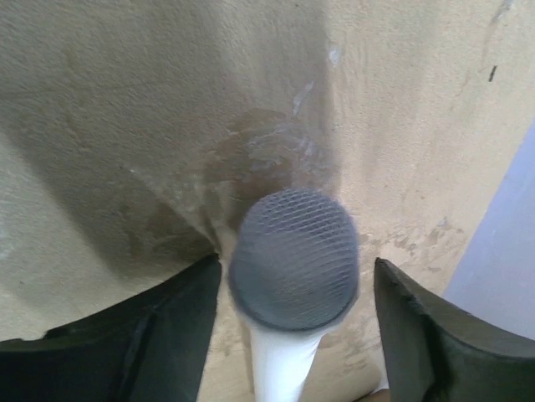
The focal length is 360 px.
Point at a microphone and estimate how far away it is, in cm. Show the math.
Location: (292, 276)
Edge pixels: (231, 295), (357, 295)
Apparent span = 357 - 231 = 126 px
Actual span ≈ 4.3 cm
Depth = focal length · actual span / apparent span = 360 · 4.3 / 126 = 12.3 cm
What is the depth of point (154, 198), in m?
0.114
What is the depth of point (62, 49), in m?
0.077
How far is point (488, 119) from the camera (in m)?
0.200
